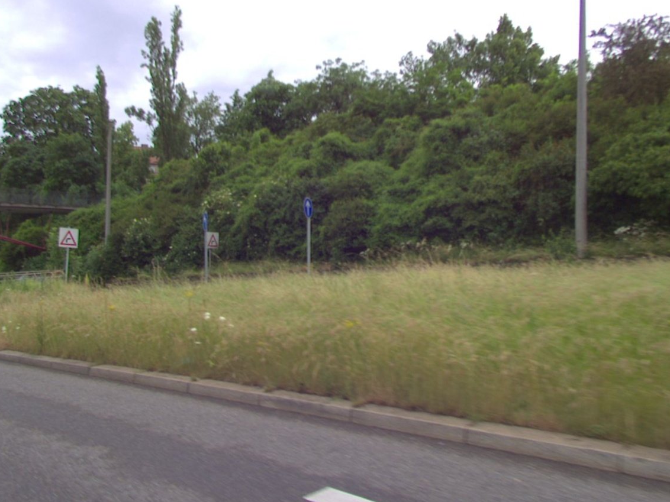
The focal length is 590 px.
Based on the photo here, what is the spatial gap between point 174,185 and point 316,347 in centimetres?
4168

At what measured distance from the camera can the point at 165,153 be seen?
179 feet

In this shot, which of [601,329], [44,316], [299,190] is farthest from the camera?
[299,190]

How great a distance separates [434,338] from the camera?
20.3 ft

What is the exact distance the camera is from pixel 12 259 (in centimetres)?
5335

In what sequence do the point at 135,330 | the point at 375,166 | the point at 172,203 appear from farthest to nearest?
the point at 172,203 → the point at 375,166 → the point at 135,330

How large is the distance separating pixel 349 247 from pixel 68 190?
42.8 metres

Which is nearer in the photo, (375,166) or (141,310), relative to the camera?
(141,310)

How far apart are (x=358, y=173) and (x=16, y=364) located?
72.7ft

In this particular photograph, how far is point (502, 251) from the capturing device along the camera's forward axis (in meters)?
24.1

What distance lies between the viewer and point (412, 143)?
34.8 m

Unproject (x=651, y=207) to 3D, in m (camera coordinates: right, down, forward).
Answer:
(10.42, -1.37, 20.04)

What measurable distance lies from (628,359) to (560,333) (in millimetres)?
1176

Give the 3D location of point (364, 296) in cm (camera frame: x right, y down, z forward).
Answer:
(42, 64, 853)

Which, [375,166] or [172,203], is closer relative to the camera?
[375,166]

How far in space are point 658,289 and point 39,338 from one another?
9.50 metres

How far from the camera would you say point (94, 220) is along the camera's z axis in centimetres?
4568

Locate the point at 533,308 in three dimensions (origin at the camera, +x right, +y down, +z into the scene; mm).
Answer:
(2438, 695, 7397)

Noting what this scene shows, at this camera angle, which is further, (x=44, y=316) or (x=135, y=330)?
(x=44, y=316)

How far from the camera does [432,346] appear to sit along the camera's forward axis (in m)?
5.78

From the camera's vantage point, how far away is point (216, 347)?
25.0ft

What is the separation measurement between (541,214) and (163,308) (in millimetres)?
17286

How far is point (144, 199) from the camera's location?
157 ft
